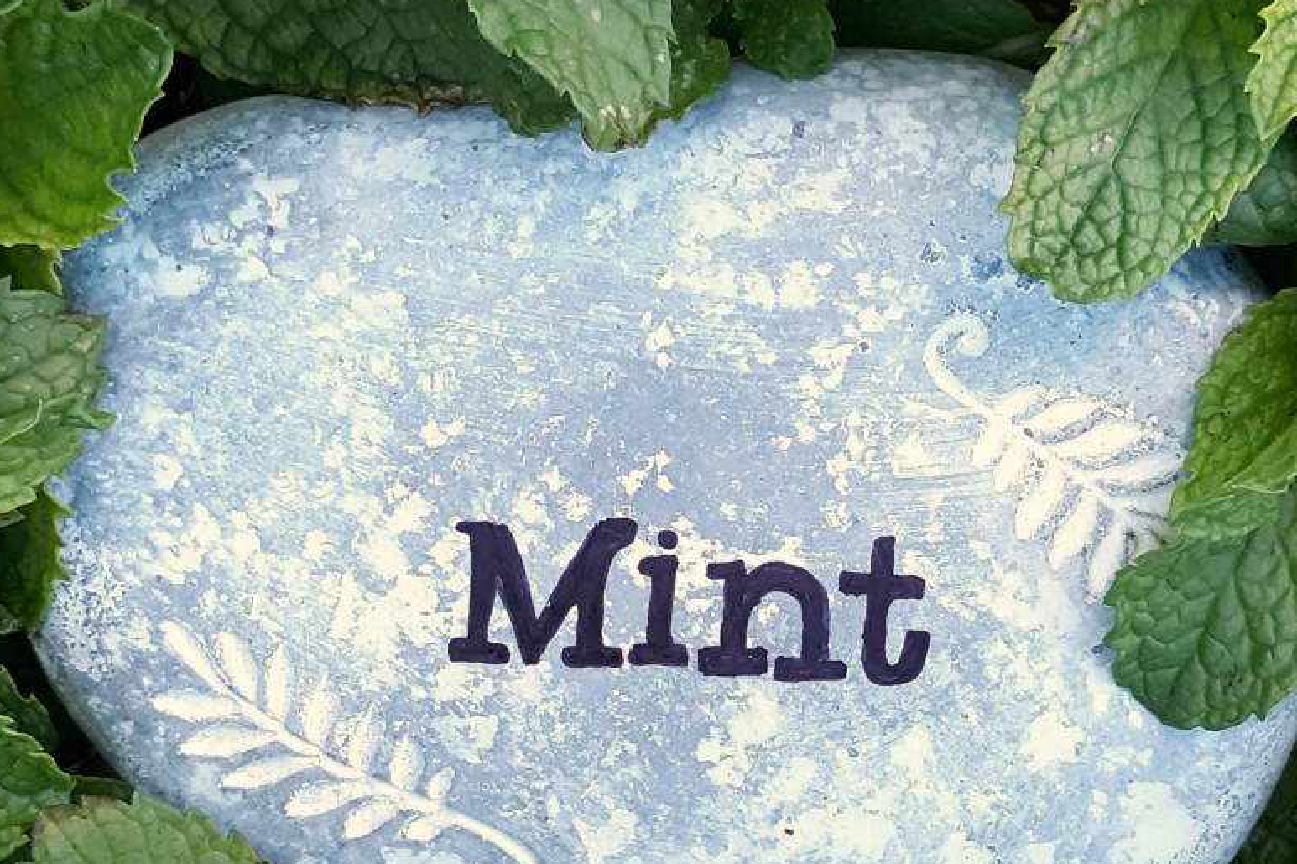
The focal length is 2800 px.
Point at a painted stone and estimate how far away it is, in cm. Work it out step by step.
Pixel: (655, 547)
Edge pixels: (111, 366), (1279, 749)
Size in the image = sqrt((1279 - 111)**2 + (749 - 366)**2) = 1229 px
Real size ~ 15.3 cm
Depth = focal length * real size / size in the image = 2800 * 15.3 / 1229 = 34.9 cm
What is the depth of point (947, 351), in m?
0.34
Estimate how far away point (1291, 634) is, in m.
0.34
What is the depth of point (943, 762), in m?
0.35
